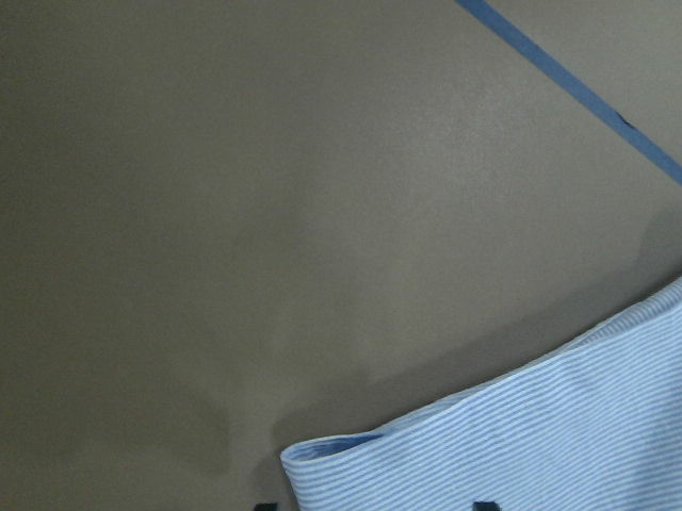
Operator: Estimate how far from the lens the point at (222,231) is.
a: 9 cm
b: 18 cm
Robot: b
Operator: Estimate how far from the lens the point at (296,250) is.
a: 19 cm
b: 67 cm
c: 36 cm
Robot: a
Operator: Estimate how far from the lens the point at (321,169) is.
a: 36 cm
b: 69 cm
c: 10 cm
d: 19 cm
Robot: d
